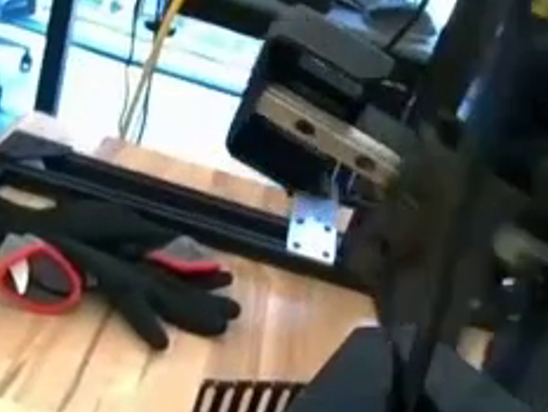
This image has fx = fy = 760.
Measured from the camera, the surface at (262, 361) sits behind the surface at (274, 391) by 9 centimeters.
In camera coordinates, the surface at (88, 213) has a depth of 68 centimeters.
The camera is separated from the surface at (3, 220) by 67 centimeters.
